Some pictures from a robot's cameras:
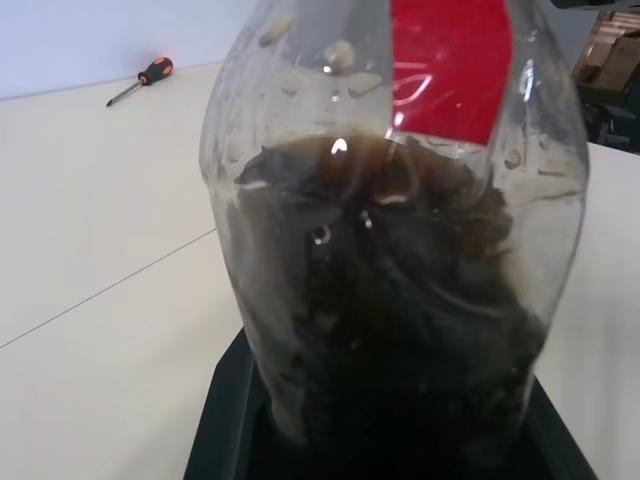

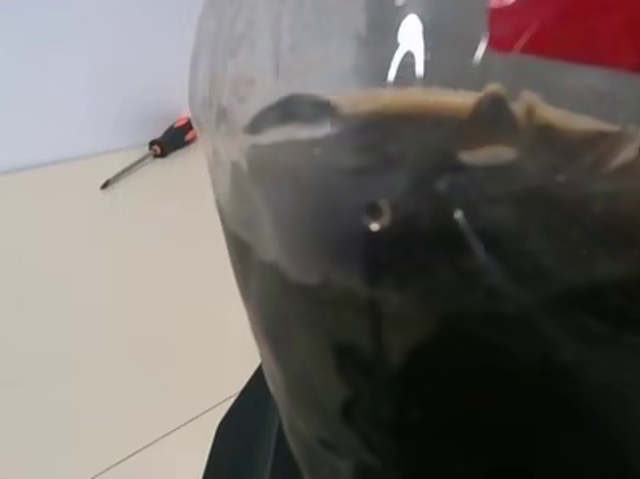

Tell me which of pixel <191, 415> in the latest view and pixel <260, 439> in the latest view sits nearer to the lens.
Pixel <260, 439> in the latest view.
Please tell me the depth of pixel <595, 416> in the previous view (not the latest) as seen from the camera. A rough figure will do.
21 cm.
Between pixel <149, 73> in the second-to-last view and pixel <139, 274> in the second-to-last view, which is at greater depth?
Pixel <149, 73> in the second-to-last view.
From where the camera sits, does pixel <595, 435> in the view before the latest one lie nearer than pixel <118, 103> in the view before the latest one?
Yes.
